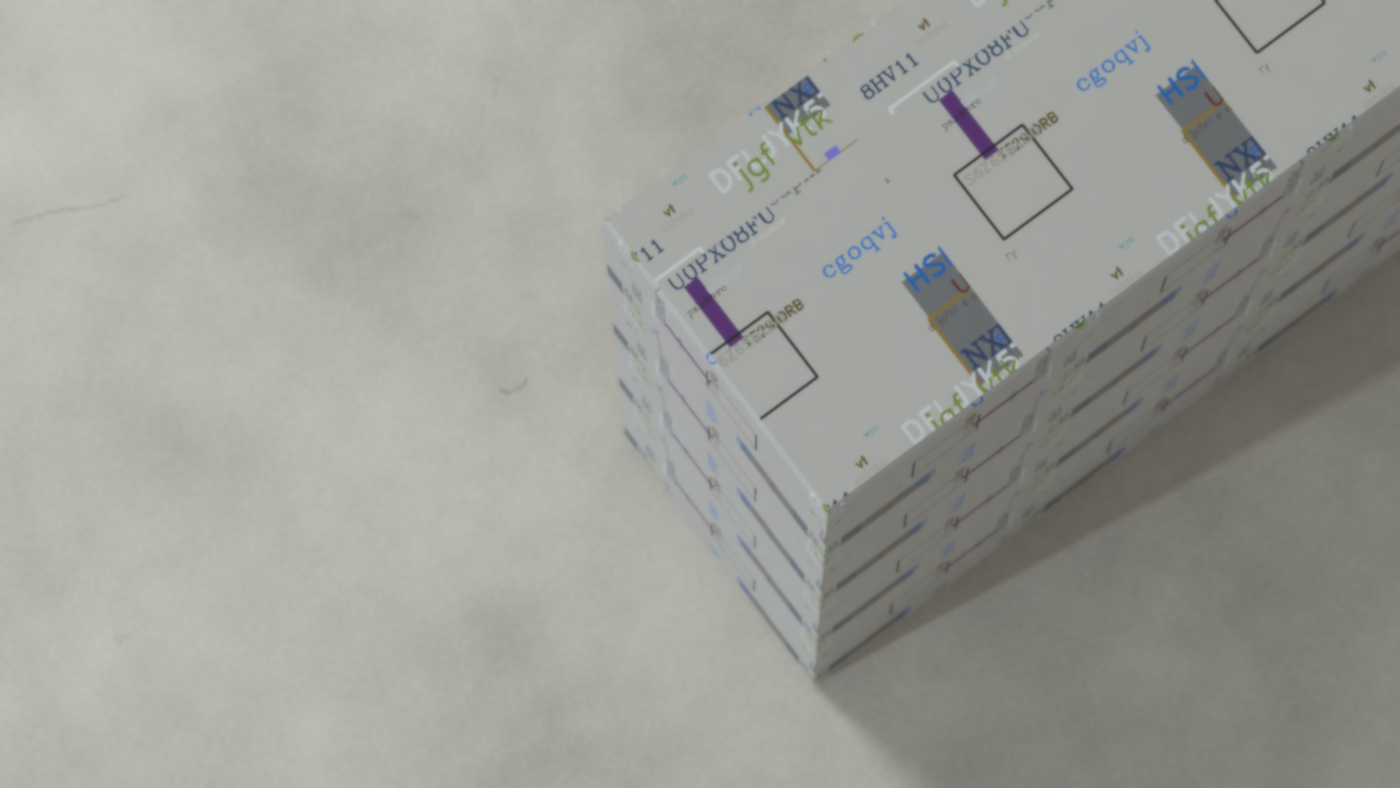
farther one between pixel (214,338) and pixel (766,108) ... Pixel (214,338).
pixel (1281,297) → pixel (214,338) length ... 207 millimeters.
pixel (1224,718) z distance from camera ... 1183 millimeters.
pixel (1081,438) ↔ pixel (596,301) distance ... 118 millimeters.
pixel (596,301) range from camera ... 1199 millimeters.
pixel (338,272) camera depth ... 1200 millimeters.
